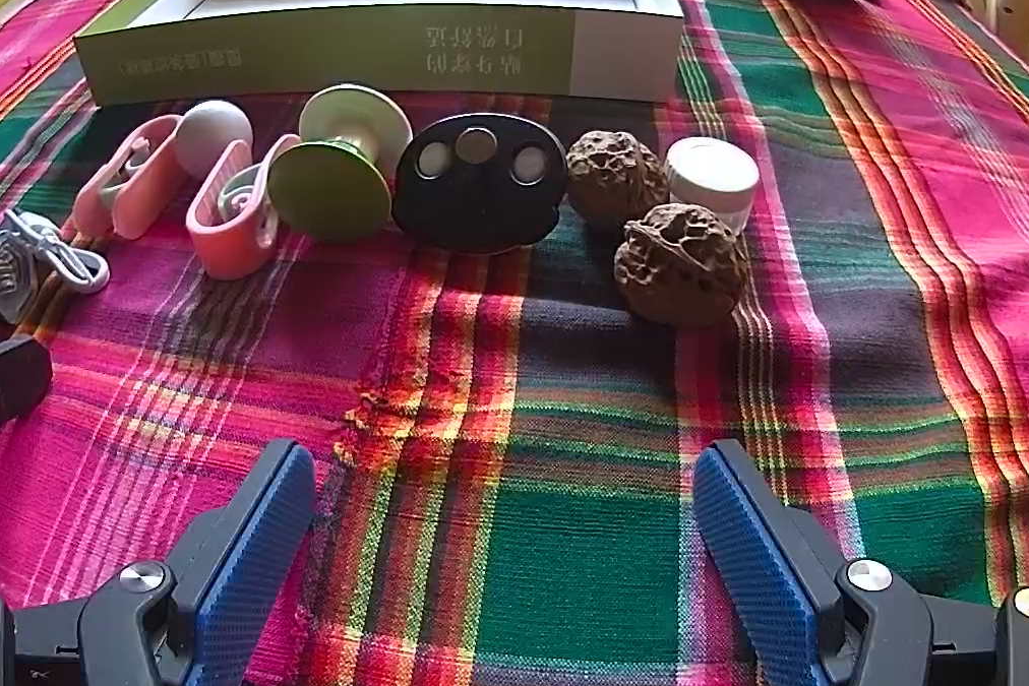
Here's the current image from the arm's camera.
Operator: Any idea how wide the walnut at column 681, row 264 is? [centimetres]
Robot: 3.1
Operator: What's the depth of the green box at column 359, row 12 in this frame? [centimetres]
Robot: 19.5
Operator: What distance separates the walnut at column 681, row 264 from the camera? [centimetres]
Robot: 13.1
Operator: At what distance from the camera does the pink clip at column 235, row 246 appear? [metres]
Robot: 0.152
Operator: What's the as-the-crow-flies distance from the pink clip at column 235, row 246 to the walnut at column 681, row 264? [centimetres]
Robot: 11.0
